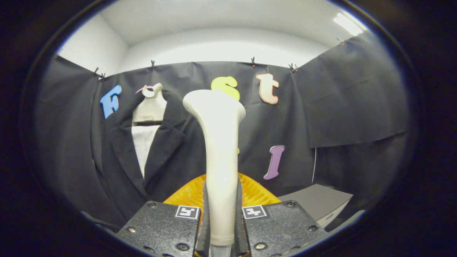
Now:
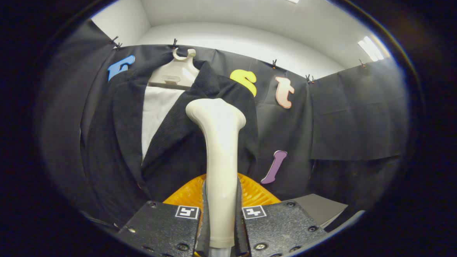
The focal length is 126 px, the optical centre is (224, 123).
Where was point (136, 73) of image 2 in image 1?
[120, 118]
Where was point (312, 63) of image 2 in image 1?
[292, 50]
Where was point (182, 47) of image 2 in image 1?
[161, 67]
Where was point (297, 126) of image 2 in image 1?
[289, 119]
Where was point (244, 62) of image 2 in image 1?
[222, 67]
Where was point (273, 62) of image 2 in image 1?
[252, 60]
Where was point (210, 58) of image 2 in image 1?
[188, 72]
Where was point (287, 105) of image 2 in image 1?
[274, 100]
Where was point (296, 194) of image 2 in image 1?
[302, 185]
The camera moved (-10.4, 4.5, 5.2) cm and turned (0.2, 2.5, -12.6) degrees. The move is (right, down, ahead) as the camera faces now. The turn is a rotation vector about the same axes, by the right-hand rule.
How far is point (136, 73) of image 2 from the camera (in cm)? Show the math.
In image 1: (120, 118)
Lens distortion: too large to triangulate
Depth by eye ~ 20.7 cm
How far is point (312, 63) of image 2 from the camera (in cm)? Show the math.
In image 1: (292, 50)
Lens distortion: too large to triangulate
Depth by eye ~ 102.6 cm
